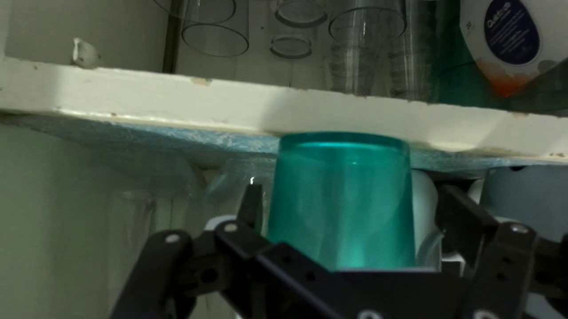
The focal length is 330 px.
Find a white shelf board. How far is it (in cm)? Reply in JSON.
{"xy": [105, 94], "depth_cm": 14.1}
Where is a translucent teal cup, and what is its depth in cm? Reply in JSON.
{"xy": [342, 205], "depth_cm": 14.3}
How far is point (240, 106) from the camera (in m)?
0.148
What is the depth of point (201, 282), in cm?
11.3
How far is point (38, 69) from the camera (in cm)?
13.8
